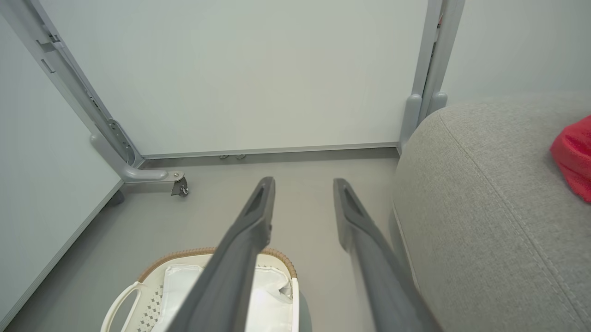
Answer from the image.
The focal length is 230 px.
Nearer to camera: the surface at (x=487, y=20), or the surface at (x=138, y=308)?
the surface at (x=138, y=308)

So how far away from us is the surface at (x=464, y=70) in this picture?
57.5 cm

I'm trying to tell which is farther from the camera, the surface at (x=382, y=68) or the surface at (x=443, y=169).
the surface at (x=382, y=68)

The surface at (x=211, y=238) is how far from the camera?
63.6 cm

Can you tell how far the surface at (x=454, y=82) is from the camera?
59.8 cm

